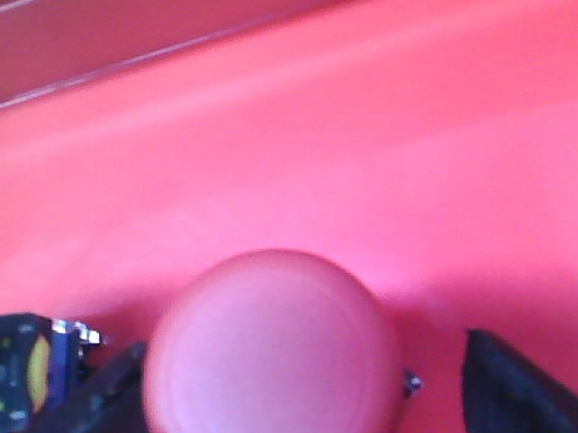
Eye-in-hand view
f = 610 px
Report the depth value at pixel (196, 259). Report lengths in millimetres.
184
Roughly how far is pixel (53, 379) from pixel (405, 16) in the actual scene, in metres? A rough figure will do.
0.15
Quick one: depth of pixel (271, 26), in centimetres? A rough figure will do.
20
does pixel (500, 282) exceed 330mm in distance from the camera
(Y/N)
N
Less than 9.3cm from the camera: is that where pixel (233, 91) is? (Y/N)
N
